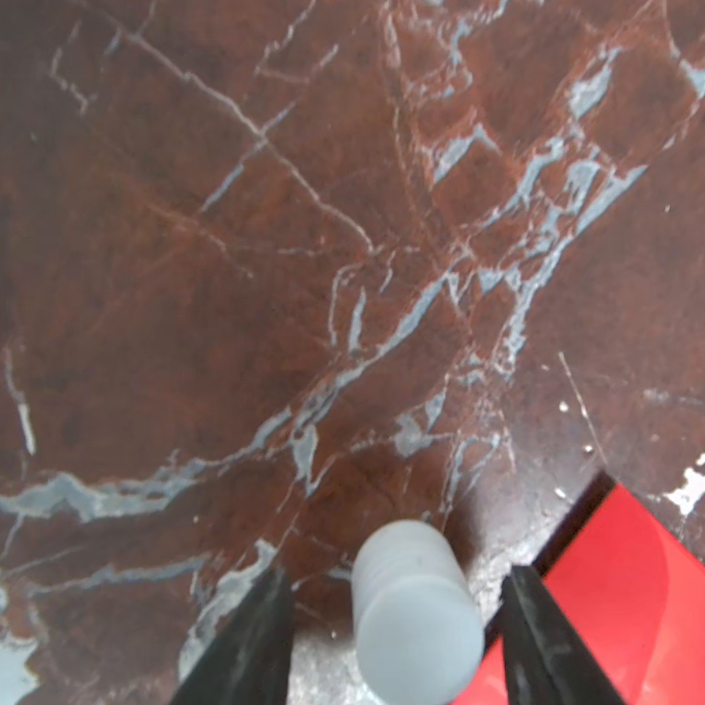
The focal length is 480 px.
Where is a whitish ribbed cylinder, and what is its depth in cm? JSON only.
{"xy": [411, 613], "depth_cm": 8.5}
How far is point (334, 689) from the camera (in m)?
0.106
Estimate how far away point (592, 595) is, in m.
0.108
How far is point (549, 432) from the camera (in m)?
0.111
